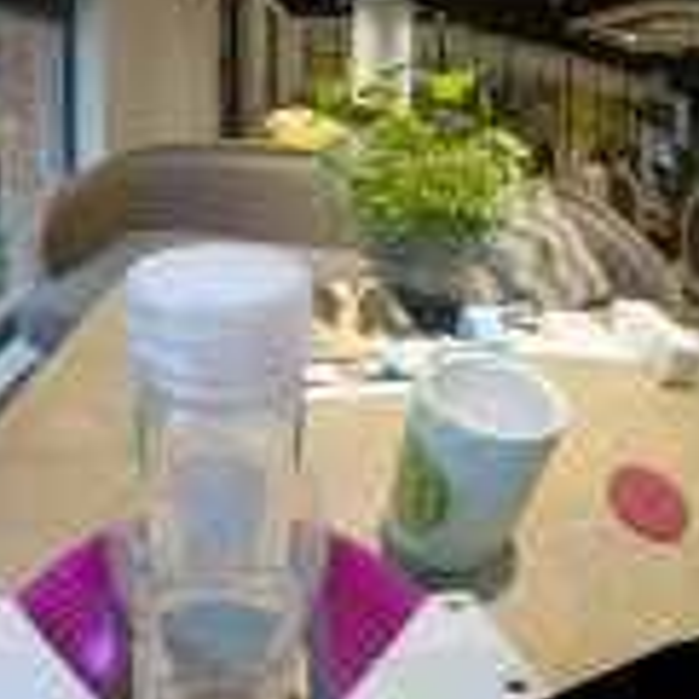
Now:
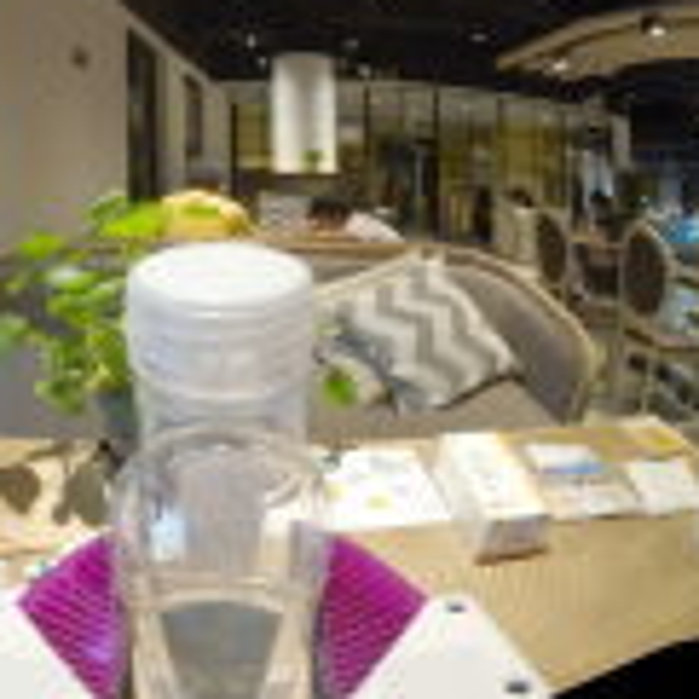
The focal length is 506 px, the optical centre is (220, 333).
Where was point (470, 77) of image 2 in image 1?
[542, 37]
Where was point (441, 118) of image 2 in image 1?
[513, 72]
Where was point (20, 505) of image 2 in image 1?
[327, 315]
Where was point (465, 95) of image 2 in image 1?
[535, 52]
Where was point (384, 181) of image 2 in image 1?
hidden
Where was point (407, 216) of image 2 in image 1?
hidden
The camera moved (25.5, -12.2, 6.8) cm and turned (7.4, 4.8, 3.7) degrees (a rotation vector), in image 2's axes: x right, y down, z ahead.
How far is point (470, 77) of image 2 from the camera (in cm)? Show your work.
Same point in image 1: (542, 37)
Lens distortion: too large to triangulate
Estimated depth ≈ 503.8 cm
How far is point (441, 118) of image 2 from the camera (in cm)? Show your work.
Same point in image 1: (513, 72)
Lens distortion: too large to triangulate
Estimated depth ≈ 536.1 cm
